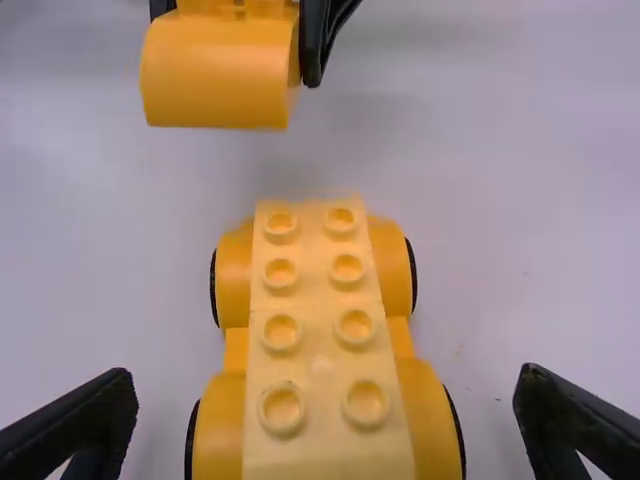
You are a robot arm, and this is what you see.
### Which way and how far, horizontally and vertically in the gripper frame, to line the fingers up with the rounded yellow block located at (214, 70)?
left by 0.9 inches; up by 2.8 inches

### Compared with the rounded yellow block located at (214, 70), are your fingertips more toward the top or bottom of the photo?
bottom

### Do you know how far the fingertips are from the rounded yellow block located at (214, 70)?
3.0 inches

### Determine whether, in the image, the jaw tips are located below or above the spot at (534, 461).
above

